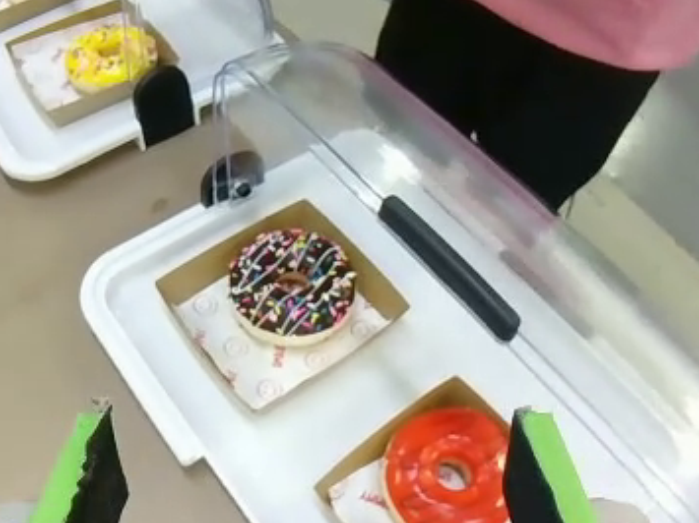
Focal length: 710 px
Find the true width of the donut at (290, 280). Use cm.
9.1 centimetres.
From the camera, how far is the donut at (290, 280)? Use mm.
523 millimetres.
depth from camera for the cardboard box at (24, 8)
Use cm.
74.7 centimetres.
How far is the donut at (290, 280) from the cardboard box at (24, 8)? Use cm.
47.7 centimetres.
